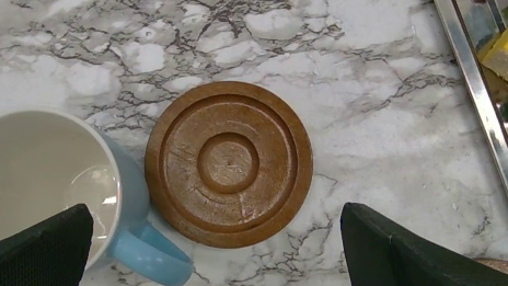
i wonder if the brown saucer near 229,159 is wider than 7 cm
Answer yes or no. yes
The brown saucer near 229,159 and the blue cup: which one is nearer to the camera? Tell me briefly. The blue cup is nearer the lens.
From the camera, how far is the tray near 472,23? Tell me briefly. 29.4 cm, roughly.
